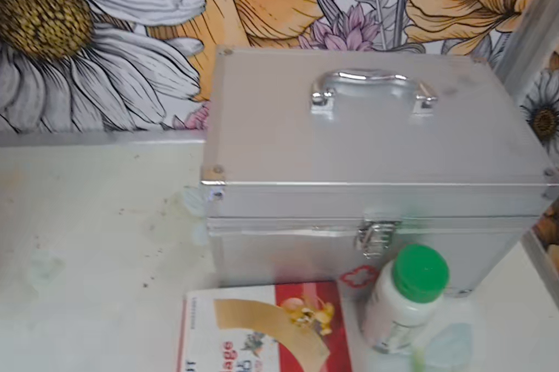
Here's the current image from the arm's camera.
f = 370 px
Looking at the picture, what's the actual width of the green-capped white bottle? Measure in inches. Return JSON.
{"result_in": 2}
How far is the green-capped white bottle from me, looking through this camera? Measure in inches. Return JSON.
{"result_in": 11}
what's the real distance the green-capped white bottle at (409, 297) to the bandage box at (264, 366)
Measure in inches. Return JSON.
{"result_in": 5}
